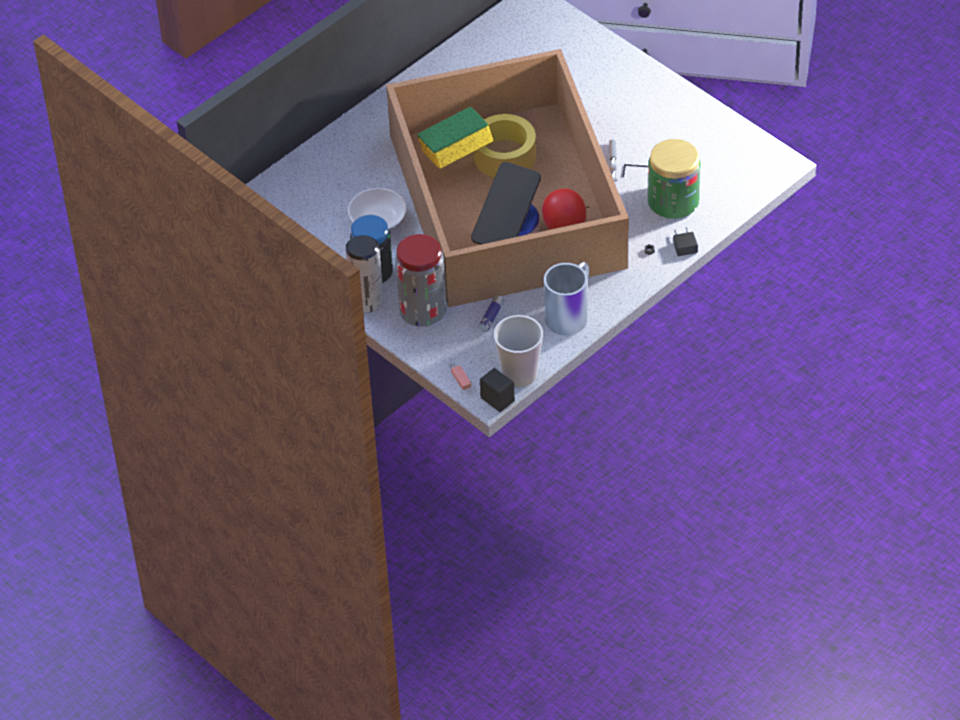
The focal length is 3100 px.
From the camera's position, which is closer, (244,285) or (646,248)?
(244,285)

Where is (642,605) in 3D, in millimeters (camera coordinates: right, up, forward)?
(295, -446, 5627)

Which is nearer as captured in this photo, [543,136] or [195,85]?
[543,136]

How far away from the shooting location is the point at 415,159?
500.3 cm

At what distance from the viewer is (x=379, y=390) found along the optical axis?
5854 millimetres

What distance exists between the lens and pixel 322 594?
4.986m

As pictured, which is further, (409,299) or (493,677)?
(493,677)

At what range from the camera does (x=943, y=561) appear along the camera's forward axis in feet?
18.600

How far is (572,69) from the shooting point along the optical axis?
5295 millimetres

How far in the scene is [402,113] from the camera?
5161 mm

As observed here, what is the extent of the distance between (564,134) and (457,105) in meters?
0.186

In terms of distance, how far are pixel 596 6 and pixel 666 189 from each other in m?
1.446

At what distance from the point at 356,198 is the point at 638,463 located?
1014 mm

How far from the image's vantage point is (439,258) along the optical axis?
4.837m

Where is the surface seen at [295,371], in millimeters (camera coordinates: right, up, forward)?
(-272, -17, 4560)

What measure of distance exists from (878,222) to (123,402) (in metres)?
1.791

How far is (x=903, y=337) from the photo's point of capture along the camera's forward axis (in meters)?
6.019
